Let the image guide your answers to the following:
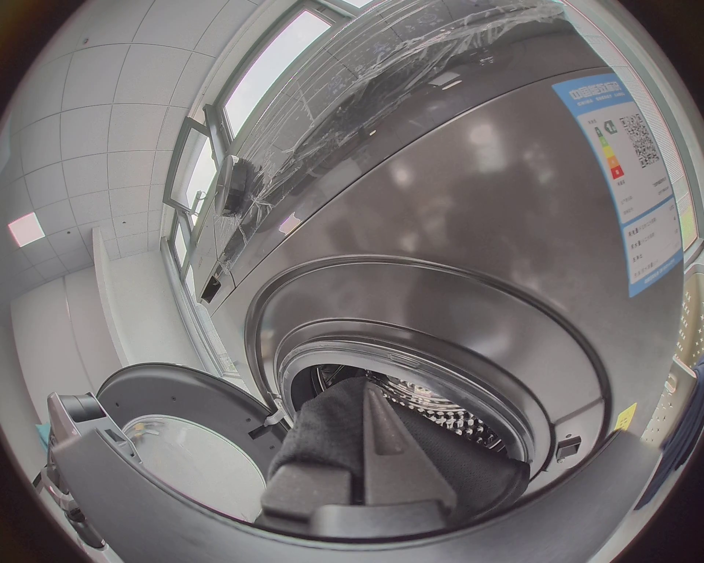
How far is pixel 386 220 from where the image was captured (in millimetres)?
97

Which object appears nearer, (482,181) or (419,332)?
(482,181)

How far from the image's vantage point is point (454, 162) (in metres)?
0.07

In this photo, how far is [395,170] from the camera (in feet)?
0.28

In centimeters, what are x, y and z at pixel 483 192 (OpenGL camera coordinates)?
(5.8, 3.9, -6.9)

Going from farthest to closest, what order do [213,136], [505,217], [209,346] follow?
1. [209,346]
2. [213,136]
3. [505,217]

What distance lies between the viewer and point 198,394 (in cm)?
21.9

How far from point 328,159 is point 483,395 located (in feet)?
0.58

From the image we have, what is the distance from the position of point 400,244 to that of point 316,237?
0.185 feet

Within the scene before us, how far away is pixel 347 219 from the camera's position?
108 mm

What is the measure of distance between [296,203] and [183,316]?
3.73 metres

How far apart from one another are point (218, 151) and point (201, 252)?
168.2cm

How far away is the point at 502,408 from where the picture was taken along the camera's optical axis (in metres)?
0.09

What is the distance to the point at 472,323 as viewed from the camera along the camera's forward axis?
9.4cm

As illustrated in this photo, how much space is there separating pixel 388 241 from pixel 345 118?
2.83 inches

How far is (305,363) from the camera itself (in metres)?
0.18

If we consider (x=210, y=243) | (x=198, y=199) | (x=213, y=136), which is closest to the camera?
(x=210, y=243)

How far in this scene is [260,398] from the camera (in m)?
0.29

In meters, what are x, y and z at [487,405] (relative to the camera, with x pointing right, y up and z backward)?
(0.091, -0.083, -0.096)

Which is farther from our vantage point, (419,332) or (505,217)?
(419,332)

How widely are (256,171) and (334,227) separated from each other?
89 millimetres

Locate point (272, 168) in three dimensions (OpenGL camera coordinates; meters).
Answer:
(-0.057, 0.080, -0.118)

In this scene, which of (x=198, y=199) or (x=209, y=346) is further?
(x=209, y=346)
